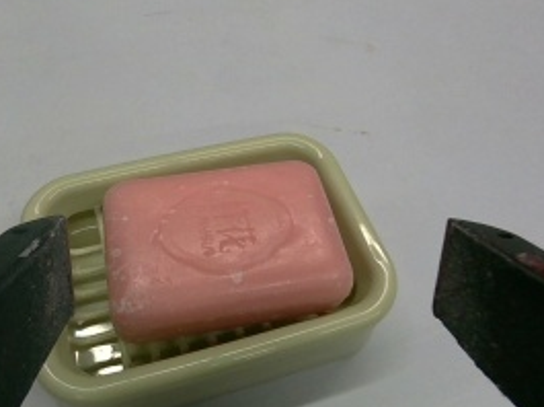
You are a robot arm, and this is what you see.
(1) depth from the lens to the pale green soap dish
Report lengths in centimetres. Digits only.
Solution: 13.0
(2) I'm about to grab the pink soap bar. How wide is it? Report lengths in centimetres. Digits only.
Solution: 5.1
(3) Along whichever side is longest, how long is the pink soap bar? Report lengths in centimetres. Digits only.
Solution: 7.5
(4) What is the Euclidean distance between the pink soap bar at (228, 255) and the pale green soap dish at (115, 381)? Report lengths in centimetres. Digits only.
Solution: 5.0
